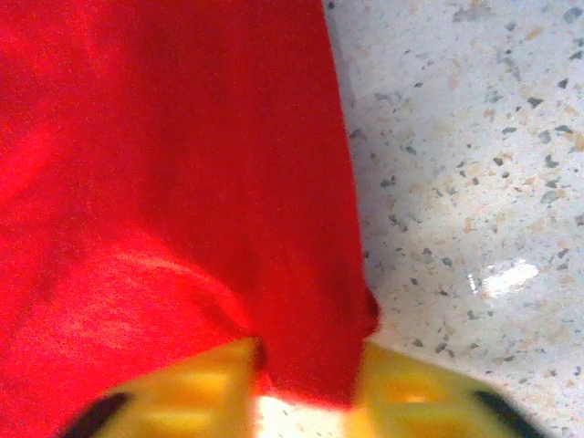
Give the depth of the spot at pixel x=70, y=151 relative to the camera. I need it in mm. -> About 96 millimeters.
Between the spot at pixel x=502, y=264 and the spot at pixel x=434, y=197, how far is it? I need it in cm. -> Approximately 2.3 centimeters.
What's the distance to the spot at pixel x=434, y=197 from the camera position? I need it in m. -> Close to 0.084 meters.
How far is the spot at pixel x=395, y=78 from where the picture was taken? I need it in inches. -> Somewhere near 3.1 inches.
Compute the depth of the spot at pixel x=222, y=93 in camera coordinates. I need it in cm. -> Its depth is about 8.5 centimeters.
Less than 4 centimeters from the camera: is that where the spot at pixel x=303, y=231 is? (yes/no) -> No
